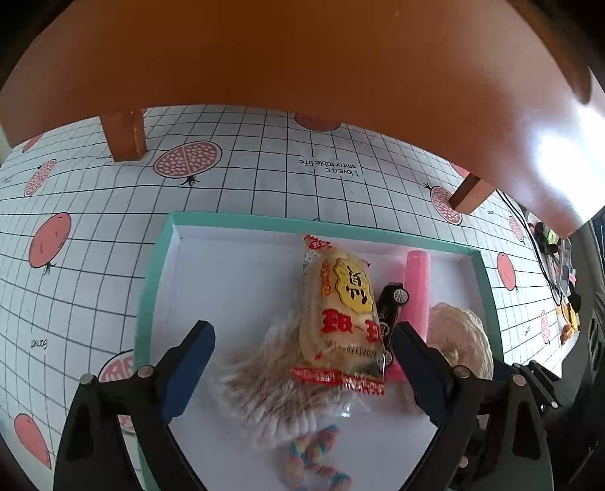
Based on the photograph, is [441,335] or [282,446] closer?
[282,446]

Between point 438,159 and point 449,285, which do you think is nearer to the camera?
point 449,285

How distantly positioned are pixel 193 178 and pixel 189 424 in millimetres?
197

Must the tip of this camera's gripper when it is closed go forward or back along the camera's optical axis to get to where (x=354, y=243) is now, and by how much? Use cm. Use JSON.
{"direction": "forward", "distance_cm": 4.6}

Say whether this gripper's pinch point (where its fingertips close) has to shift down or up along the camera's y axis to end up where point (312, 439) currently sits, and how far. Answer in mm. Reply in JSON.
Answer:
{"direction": "down", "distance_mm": 75}

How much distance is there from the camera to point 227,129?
9.11 inches

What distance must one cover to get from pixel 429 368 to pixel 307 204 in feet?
0.543

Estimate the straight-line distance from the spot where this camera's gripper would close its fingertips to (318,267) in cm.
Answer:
3.3

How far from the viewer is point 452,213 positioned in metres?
0.260

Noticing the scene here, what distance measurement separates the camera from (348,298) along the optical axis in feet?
0.402

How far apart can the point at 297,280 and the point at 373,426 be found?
0.393ft

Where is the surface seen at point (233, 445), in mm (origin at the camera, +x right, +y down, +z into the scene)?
(-41, 116, 105)

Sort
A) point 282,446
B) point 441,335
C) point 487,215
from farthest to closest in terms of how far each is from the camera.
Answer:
1. point 487,215
2. point 441,335
3. point 282,446

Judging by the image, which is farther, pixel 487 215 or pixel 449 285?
pixel 487 215

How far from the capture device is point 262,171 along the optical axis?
0.211m

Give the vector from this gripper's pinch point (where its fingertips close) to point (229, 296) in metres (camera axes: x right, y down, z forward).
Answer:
(-0.046, -0.008, 0.019)

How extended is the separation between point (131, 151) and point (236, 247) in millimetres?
161

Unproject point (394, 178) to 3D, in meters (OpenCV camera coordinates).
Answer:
(0.118, -0.097, 0.260)

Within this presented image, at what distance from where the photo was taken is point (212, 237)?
16.3 centimetres

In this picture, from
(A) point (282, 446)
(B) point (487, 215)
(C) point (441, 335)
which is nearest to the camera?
(A) point (282, 446)

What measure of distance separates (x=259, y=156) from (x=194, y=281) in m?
0.142

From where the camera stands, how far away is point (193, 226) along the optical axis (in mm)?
153

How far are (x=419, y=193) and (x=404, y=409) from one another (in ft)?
0.802

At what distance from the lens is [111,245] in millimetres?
142

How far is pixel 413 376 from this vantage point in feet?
0.257

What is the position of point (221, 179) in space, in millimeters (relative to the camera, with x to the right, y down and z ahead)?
(-70, -70, 194)

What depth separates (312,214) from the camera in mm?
200
